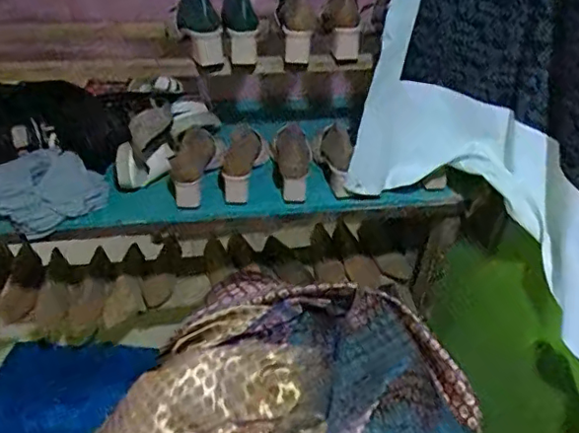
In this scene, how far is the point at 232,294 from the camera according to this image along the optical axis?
1057 millimetres

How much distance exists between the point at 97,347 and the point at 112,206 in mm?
651

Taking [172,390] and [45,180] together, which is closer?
[172,390]

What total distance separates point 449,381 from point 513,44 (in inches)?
24.46

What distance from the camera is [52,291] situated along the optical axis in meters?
1.548

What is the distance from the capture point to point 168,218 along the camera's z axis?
1146 millimetres

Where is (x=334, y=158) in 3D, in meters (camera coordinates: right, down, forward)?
(0.094, -0.120, 1.202)

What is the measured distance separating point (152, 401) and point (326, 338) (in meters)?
0.279

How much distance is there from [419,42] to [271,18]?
13.22 inches

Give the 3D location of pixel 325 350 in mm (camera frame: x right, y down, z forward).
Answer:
(53, 198, 868)

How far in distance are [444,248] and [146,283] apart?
2.483 feet

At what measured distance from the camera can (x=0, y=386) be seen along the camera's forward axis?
157.6cm

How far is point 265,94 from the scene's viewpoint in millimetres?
1445

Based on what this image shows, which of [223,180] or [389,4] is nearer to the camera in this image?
[389,4]

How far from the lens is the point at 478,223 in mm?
1300

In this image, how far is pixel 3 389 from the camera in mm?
1579

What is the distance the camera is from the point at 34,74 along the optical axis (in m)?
1.143

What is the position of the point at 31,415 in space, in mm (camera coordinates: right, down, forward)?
(-681, 525, 1570)

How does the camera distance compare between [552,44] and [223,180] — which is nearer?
[552,44]

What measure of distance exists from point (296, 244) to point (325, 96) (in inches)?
16.32

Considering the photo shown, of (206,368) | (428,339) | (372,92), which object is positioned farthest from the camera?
(372,92)

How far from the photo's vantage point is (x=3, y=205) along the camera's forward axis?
42.97 inches

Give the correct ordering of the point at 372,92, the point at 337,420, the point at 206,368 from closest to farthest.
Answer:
the point at 337,420 < the point at 206,368 < the point at 372,92
